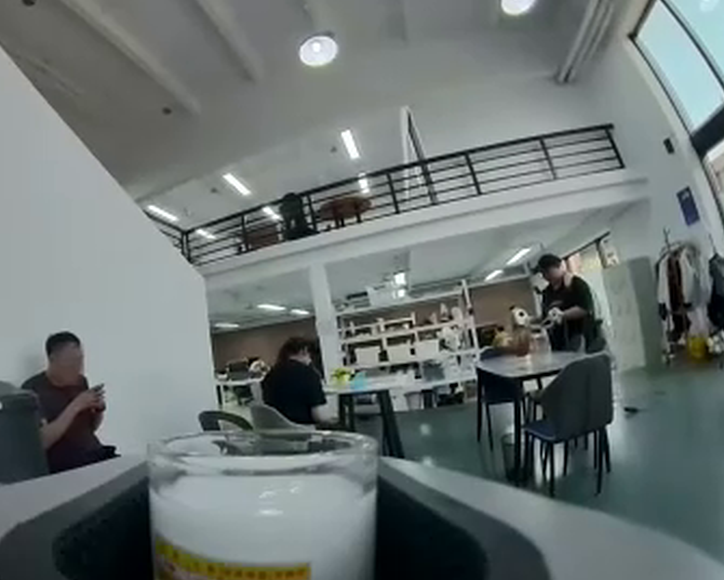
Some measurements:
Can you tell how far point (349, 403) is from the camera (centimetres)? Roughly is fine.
It's about 247 centimetres away.
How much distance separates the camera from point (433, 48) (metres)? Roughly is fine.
The depth is 4.80 metres.
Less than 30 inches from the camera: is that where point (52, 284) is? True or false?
False
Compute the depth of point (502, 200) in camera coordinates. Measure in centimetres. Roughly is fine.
Estimated at 438 centimetres.
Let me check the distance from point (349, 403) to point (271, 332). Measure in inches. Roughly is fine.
Estimated: 244 inches.
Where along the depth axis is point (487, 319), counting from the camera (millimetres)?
Point (487, 319) sits about 8030 millimetres away.
